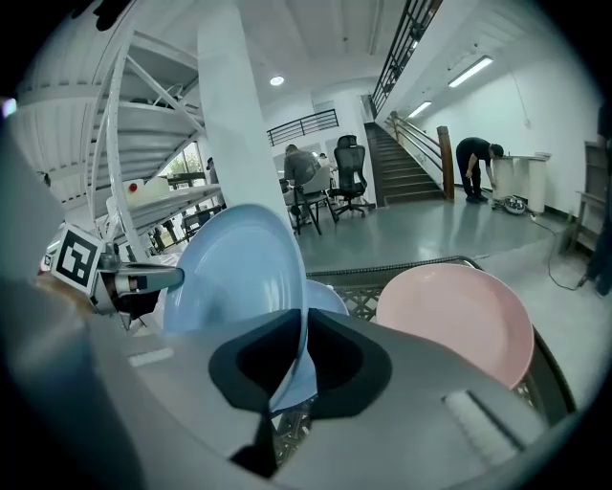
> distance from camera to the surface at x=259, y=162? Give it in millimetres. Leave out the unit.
659
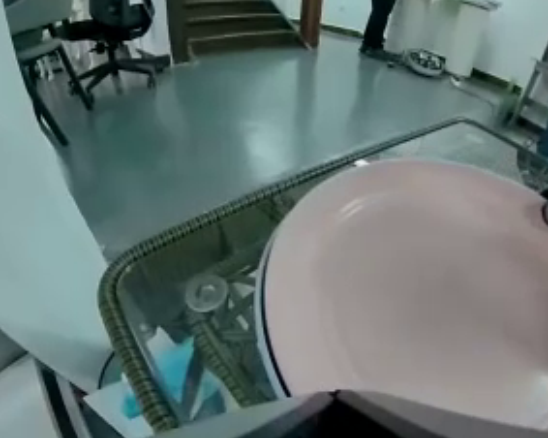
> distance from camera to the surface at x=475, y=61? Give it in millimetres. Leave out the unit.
2543
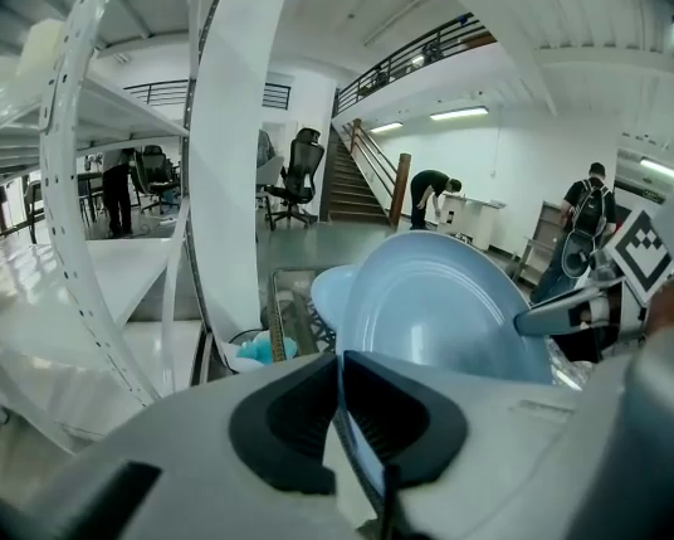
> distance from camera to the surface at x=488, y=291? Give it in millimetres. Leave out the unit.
163
